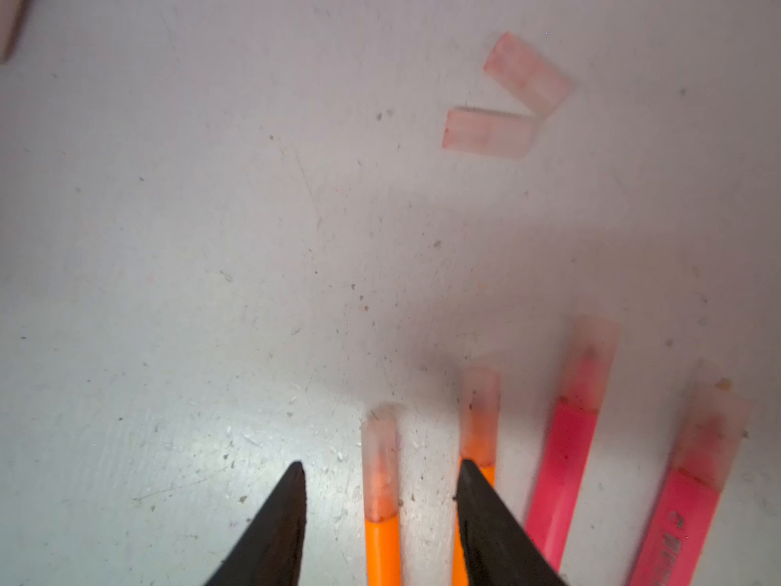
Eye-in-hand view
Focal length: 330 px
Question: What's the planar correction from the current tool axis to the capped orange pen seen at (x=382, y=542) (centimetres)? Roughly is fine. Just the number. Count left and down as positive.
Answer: 0, 6

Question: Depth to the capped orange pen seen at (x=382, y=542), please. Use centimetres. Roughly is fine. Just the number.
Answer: 14

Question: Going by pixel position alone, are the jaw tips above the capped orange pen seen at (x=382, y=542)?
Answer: yes

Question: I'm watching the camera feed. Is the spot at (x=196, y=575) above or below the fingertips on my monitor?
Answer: below

